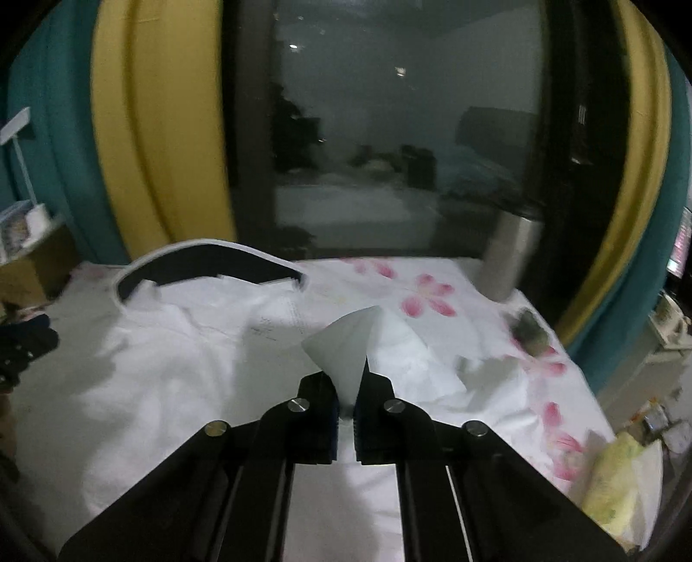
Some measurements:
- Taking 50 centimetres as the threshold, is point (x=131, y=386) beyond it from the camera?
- nope
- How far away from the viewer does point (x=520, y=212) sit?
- Maybe 30 centimetres.
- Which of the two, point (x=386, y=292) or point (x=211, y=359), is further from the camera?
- Point (x=386, y=292), I'd say.
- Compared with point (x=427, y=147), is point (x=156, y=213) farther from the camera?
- nope
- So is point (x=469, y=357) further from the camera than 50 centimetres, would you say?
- nope
